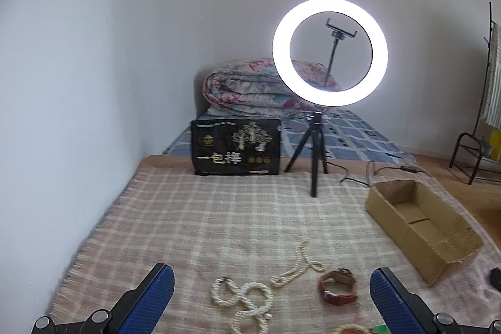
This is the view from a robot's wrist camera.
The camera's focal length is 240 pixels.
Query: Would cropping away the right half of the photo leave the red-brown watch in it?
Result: No.
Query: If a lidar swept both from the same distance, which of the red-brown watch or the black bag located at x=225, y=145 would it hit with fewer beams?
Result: The red-brown watch.
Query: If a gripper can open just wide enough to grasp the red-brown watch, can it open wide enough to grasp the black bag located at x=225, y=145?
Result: No.
